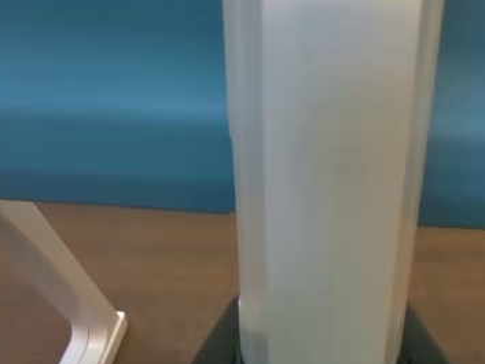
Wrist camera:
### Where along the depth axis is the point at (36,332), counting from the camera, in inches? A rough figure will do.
13 in from the camera.

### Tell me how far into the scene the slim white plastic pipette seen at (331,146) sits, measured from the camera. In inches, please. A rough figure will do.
That's 2 in.

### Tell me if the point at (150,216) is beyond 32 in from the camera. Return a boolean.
False

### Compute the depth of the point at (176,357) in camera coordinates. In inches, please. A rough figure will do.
Estimated at 12 in.

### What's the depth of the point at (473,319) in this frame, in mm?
Its depth is about 297 mm.

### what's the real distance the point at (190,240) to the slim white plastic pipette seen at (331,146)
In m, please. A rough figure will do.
I'd say 0.34 m.

